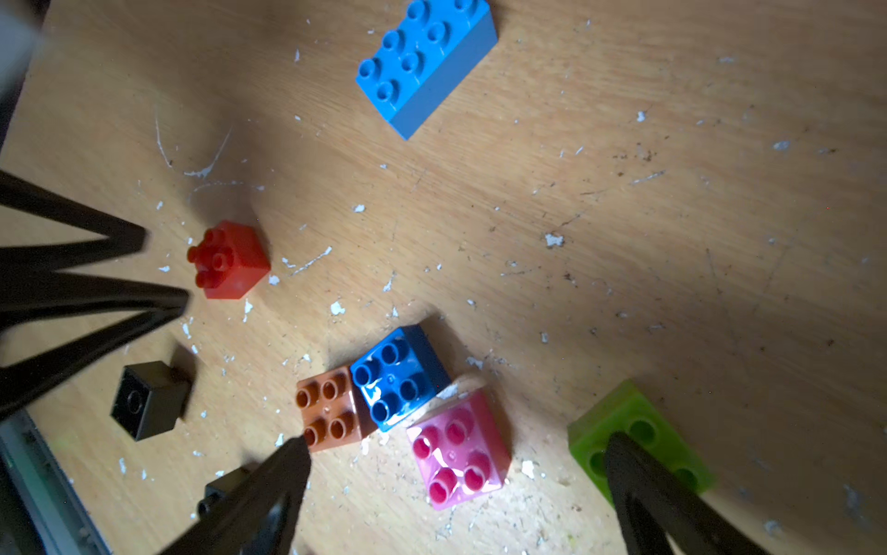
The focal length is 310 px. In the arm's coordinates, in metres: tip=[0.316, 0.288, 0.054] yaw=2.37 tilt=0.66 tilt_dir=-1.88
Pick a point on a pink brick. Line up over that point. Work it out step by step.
Pink brick: at (458, 447)
Where the gripper would land: (474, 422)
Gap right in the image ≈ -0.006 m
Gap up in the image ≈ -0.010 m
Image right, in the arm's axes = (cos(yaw), sin(yaw)) = (cos(2.37), sin(2.37)) = (-0.717, 0.697)
Image up, in the arm's axes = (-sin(yaw), cos(yaw)) = (-0.697, -0.717)
Move = gap right × image right + gap up × image up = -0.006 × (-0.717, 0.697) + (-0.010) × (-0.697, -0.717) = (0.011, 0.003) m
New position = tip + move = (0.316, 0.288) + (0.011, 0.003) = (0.327, 0.291) m
Distance to move = √(0.011² + 0.003²) = 0.011 m
Already lined up (within 0.02 m)? 0.011 < 0.02, so yes
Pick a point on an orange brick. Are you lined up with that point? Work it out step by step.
Orange brick: at (328, 409)
Where the gripper would land: (474, 422)
Gap right in the image ≈ -0.070 m
Gap up in the image ≈ -0.003 m
Image right, in the arm's axes = (cos(yaw), sin(yaw)) = (cos(2.37), sin(2.37)) = (-0.717, 0.697)
Image up, in the arm's axes = (-sin(yaw), cos(yaw)) = (-0.697, -0.717)
Move = gap right × image right + gap up × image up = -0.070 × (-0.717, 0.697) + (-0.003) × (-0.697, -0.717) = (0.052, -0.047) m
New position = tip + move = (0.316, 0.288) + (0.052, -0.047) = (0.368, 0.241) m
Distance to move = √(0.052² + (-0.047)²) = 0.070 m
Lined up (within 0.02 m)? 0.070 ≥ 0.02, so no
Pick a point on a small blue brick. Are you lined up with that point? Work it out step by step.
Small blue brick: at (397, 377)
Where the gripper would land: (474, 422)
Gap right in the image ≈ -0.034 m
Gap up in the image ≈ 0.013 m
Image right, in the arm's axes = (cos(yaw), sin(yaw)) = (cos(2.37), sin(2.37)) = (-0.717, 0.697)
Image up, in the arm's axes = (-sin(yaw), cos(yaw)) = (-0.697, -0.717)
Move = gap right × image right + gap up × image up = -0.034 × (-0.717, 0.697) + 0.013 × (-0.697, -0.717) = (0.015, -0.033) m
New position = tip + move = (0.316, 0.288) + (0.015, -0.033) = (0.331, 0.255) m
Distance to move = √(0.015² + (-0.033)²) = 0.036 m
Lined up (within 0.02 m)? 0.036 ≥ 0.02, so no
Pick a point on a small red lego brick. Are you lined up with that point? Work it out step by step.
Small red lego brick: at (228, 259)
Where the gripper would land: (474, 422)
Gap right in the image ≈ -0.139 m
Gap up in the image ≈ 0.066 m
Image right, in the arm's axes = (cos(yaw), sin(yaw)) = (cos(2.37), sin(2.37)) = (-0.717, 0.697)
Image up, in the arm's axes = (-sin(yaw), cos(yaw)) = (-0.697, -0.717)
Move = gap right × image right + gap up × image up = -0.139 × (-0.717, 0.697) + 0.066 × (-0.697, -0.717) = (0.054, -0.144) m
New position = tip + move = (0.316, 0.288) + (0.054, -0.144) = (0.370, 0.144) m
Distance to move = √(0.054² + (-0.144)²) = 0.154 m
Lined up (within 0.02 m)? 0.154 ≥ 0.02, so no
